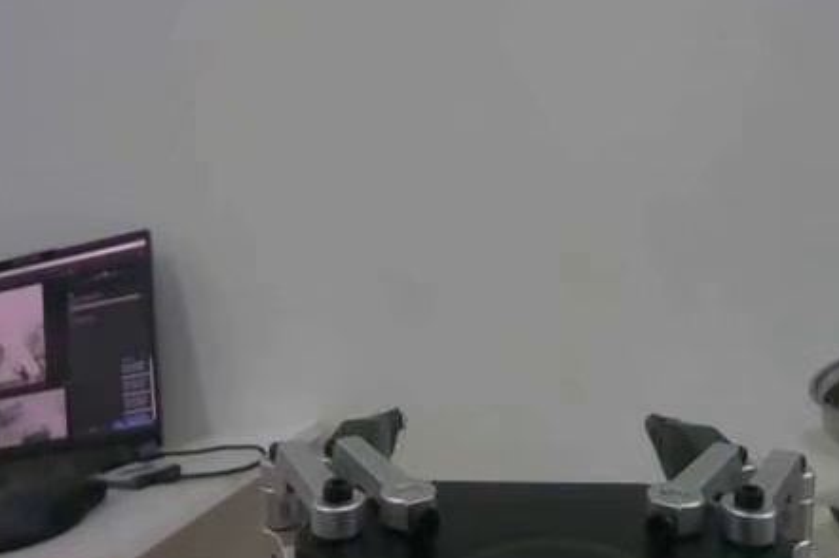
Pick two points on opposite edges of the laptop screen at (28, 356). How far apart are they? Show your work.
True span ≈ 24.9 cm
Edges: (13, 258), (44, 454)
Apparent span = √((44 - 13)² + (454 - 258)²) = 198 px
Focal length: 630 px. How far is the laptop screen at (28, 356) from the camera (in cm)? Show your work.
Depth = focal length × true span / apparent span = 630 × 24.9 / 198 = 79.2 cm
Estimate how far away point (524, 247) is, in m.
0.683
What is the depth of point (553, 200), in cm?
67.6
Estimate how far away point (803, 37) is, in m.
0.623
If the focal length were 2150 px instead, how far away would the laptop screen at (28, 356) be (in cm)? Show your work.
Depth = focal length × true span / apparent span = 2150 × 24.9 / 198 = 270.4 cm
